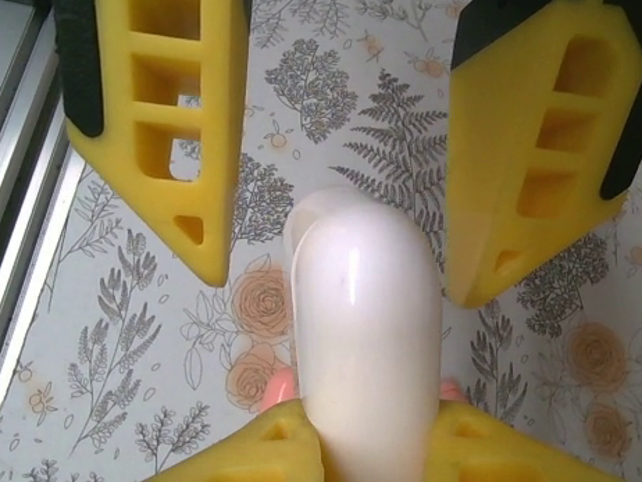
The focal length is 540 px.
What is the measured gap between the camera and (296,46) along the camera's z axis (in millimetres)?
353

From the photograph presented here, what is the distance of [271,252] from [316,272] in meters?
0.229

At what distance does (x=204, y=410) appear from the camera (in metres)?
0.275

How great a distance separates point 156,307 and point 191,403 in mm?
52

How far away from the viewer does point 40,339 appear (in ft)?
0.905

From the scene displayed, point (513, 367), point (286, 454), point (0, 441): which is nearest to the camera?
point (286, 454)

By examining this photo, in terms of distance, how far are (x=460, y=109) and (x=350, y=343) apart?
0.226 ft

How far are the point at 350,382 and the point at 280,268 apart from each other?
9.02 inches

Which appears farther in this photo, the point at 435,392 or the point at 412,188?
the point at 412,188

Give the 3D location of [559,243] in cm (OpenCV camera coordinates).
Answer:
(4.7, 0.1, 10.3)

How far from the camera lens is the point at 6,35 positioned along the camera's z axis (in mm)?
328

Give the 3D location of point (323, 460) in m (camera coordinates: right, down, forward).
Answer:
(0.000, 0.032, 0.081)

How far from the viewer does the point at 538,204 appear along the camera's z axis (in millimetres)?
105

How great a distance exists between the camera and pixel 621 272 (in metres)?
0.332

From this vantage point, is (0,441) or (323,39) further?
(323,39)

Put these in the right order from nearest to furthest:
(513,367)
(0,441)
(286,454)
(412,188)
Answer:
(286,454) → (0,441) → (513,367) → (412,188)

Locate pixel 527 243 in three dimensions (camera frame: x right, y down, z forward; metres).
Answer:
(0.040, 0.001, 0.102)

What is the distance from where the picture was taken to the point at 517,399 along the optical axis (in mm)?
297

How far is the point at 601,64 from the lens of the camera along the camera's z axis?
91mm

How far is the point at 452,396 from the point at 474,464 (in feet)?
0.730

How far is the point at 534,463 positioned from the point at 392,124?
294mm

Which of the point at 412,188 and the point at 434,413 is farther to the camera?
the point at 412,188

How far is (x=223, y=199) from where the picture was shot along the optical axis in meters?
0.097
